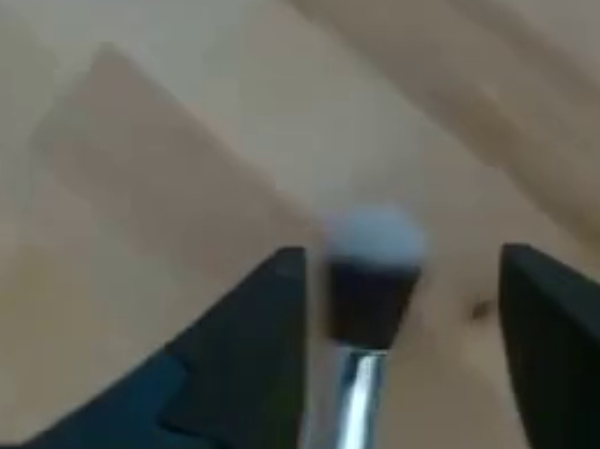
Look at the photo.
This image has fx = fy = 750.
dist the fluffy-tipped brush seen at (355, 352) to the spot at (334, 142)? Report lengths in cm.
Best guess: 4.2 centimeters.

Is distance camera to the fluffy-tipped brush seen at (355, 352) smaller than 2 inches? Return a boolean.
False

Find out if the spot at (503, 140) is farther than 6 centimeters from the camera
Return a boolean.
True

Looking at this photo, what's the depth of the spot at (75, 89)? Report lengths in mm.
It's 162 millimeters away.

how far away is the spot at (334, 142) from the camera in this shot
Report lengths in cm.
Somewhere near 15.0 centimeters.

